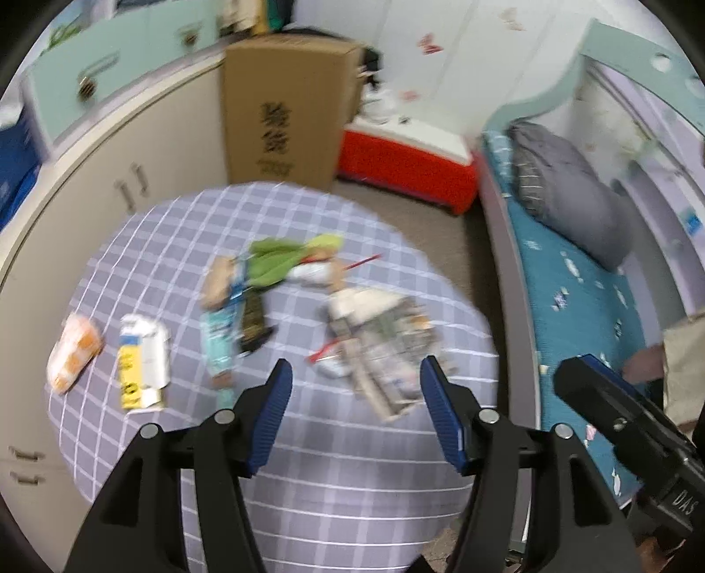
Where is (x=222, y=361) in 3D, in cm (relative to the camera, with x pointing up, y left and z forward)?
(-6.9, 13.9, 25.4)

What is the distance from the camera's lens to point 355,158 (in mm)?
1275

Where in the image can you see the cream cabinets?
(110,185)

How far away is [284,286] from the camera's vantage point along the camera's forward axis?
0.31 meters

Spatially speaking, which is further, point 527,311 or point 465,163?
point 465,163

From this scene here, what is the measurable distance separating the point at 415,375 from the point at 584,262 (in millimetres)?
1362

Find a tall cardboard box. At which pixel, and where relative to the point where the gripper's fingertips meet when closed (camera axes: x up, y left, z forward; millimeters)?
(287, 110), offset (677, 237, 636)

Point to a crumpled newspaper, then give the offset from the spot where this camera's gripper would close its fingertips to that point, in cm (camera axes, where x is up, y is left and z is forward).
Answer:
[384, 348], offset (-2.1, -3.0, 14.6)

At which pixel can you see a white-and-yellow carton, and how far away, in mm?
(143, 366), 197 mm

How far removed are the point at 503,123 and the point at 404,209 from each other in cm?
84.4

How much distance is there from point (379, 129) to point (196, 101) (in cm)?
87.2

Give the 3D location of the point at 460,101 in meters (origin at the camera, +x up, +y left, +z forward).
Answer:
(1.109, -0.603, 1.179)

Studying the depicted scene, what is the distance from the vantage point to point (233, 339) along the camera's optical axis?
0.27 meters

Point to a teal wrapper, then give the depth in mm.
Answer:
[218,344], 261 mm

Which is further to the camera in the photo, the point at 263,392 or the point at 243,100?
the point at 243,100

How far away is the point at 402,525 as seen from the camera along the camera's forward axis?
0.20 m

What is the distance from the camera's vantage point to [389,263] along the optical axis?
1.170ft

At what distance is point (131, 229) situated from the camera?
0.980 ft

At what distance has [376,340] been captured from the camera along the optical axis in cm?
27.4

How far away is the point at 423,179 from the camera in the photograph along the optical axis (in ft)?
4.37

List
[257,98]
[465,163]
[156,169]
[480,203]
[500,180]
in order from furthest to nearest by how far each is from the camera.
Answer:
[480,203] → [465,163] → [500,180] → [257,98] → [156,169]

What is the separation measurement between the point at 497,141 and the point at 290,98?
117.0 cm

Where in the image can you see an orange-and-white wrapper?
(73,353)
